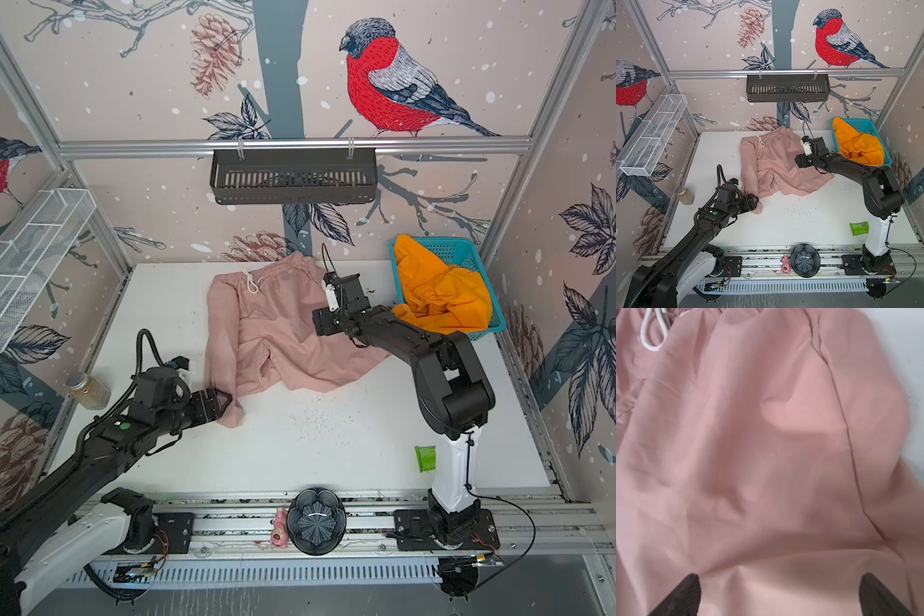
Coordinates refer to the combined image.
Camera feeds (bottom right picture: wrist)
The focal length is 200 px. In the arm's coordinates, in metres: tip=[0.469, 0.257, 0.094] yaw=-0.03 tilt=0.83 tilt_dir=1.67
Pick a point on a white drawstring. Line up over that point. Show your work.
White drawstring: at (655, 323)
Going straight down, the gripper lands at: (791, 567)
Offset right in the image ≈ -0.148 m
Offset up in the image ≈ 0.245 m
Image right, in the arm's axes = (cos(yaw), sin(yaw)) = (cos(-0.03), sin(-0.03)) = (1.000, -0.030)
Image up, in the arm's axes = (-sin(yaw), cos(yaw)) = (0.030, 1.000)
Move = offset right × image right + offset up × image up = -0.148 × (1.000, -0.030) + 0.245 × (0.030, 1.000) = (-0.141, 0.249) m
New position = tip + move = (0.469, 0.257) + (-0.141, 0.249) = (0.328, 0.506) m
Length of the move = √((-0.141)² + 0.249²) = 0.286 m
Lined up already (within 0.02 m)? 0.286 ≥ 0.02, so no
